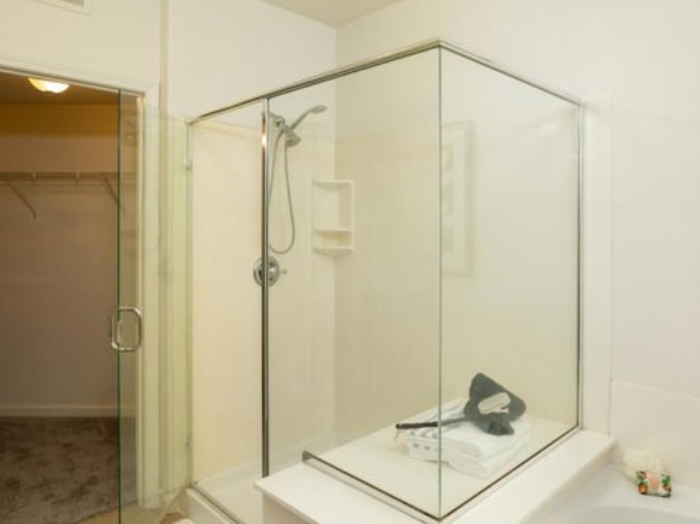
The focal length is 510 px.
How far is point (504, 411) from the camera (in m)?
1.849
